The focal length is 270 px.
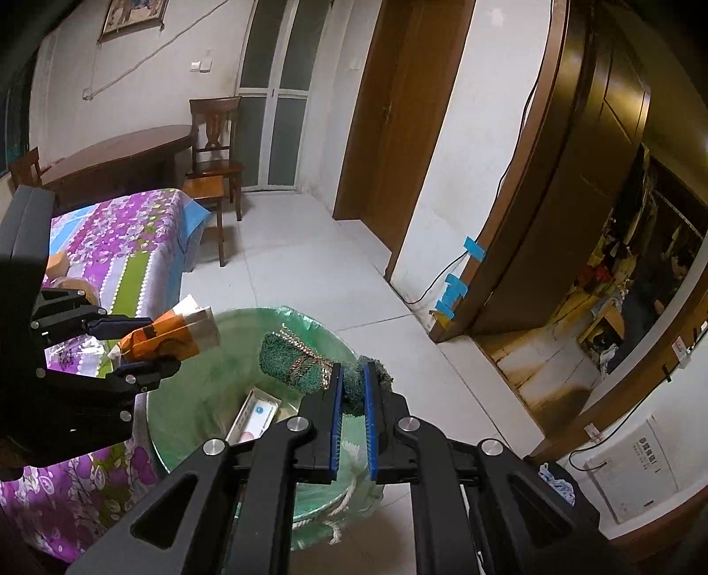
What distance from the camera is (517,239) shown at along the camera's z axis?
3.436ft

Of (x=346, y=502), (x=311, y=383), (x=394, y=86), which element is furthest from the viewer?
(x=394, y=86)

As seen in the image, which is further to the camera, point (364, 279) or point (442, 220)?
point (364, 279)

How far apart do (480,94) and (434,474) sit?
1298 mm

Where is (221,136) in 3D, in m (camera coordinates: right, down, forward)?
(-1.108, -1.398, 1.774)

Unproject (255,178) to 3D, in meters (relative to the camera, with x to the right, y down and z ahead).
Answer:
(-0.932, -1.191, 2.294)

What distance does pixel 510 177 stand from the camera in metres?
0.827

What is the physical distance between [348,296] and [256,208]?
1.247 meters

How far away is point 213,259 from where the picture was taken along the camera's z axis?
1.510 meters

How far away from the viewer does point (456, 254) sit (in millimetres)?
1160

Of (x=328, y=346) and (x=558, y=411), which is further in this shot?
(x=558, y=411)

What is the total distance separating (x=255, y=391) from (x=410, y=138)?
5.683 ft

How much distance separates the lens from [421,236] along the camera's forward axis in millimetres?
1350

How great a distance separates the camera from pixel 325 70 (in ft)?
5.654

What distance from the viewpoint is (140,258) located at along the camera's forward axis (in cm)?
33.2

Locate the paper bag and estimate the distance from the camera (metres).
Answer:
(173, 336), 0.144 metres

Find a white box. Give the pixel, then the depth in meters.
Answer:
(254,415), 0.359 meters

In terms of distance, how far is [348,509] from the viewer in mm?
189

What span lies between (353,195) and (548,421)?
211.1 centimetres
